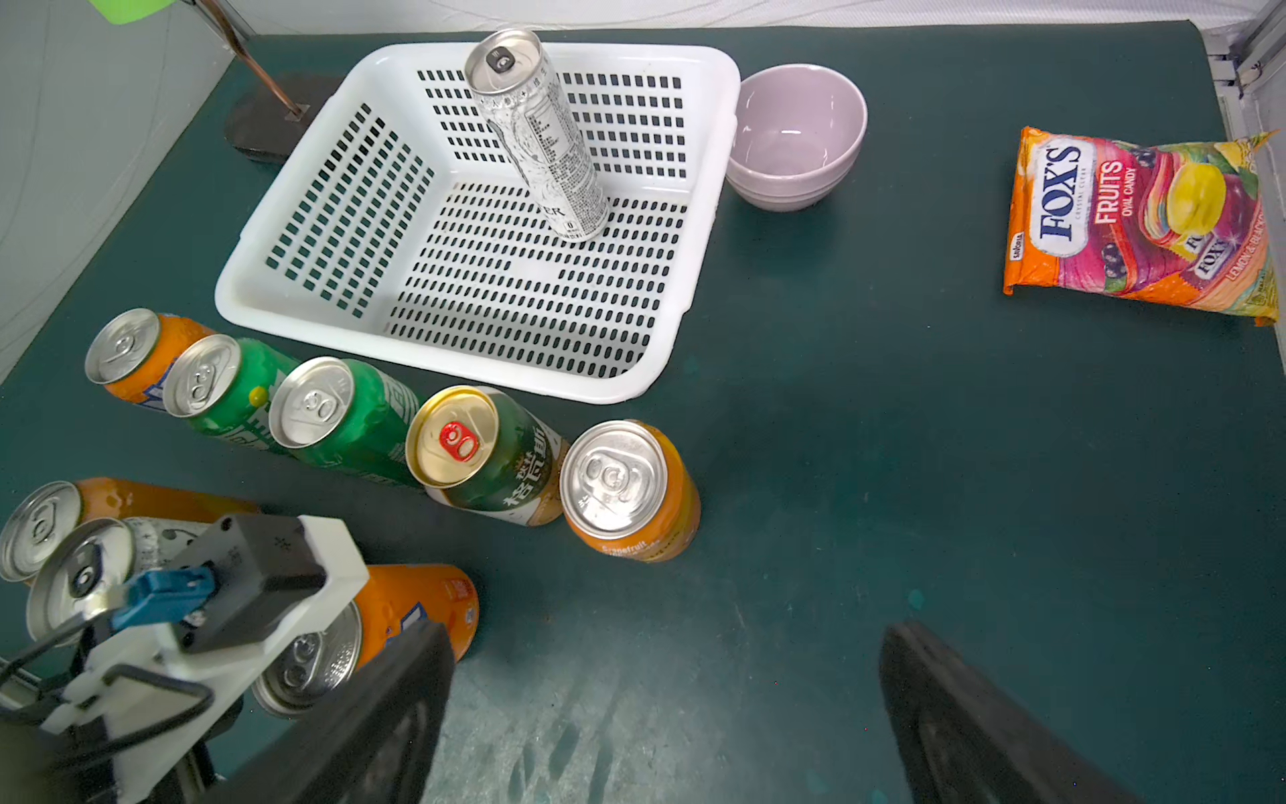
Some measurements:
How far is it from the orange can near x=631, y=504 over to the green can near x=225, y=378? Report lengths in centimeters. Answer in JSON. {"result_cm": 28.2}
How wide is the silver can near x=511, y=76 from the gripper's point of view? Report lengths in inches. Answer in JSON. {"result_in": 2.1}
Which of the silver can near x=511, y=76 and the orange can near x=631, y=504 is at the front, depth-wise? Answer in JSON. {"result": "orange can"}
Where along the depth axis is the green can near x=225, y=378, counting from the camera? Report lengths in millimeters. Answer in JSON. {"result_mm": 290}
